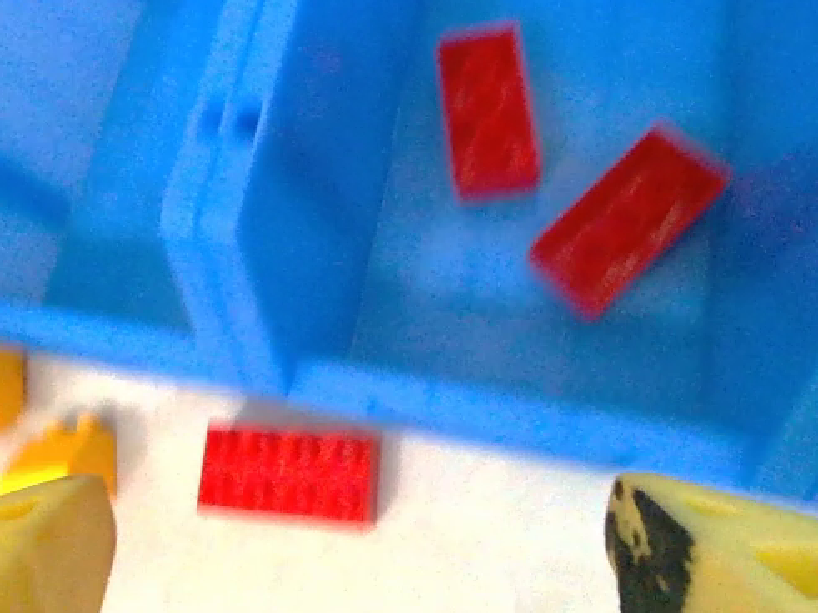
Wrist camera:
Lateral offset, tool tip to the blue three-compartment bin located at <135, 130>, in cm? Roughly 10.7 centimetres left for the blue three-compartment bin located at <135, 130>.
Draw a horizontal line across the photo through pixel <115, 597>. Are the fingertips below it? No.
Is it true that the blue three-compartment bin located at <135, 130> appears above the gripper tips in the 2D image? Yes.
